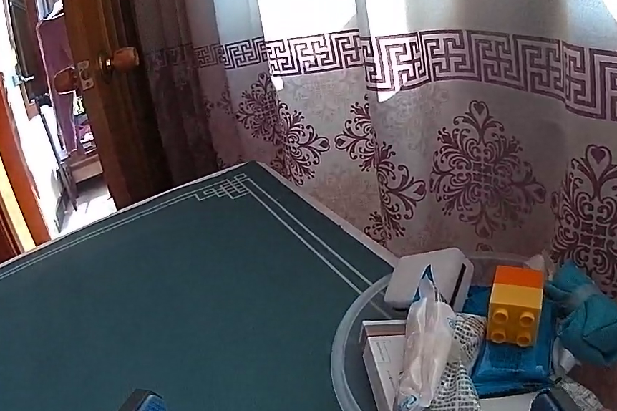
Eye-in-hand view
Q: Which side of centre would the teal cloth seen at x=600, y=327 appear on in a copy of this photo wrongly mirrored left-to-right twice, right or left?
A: right
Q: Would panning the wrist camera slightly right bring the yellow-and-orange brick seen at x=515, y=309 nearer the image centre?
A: yes
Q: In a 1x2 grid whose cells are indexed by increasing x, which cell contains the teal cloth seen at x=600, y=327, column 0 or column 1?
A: column 1
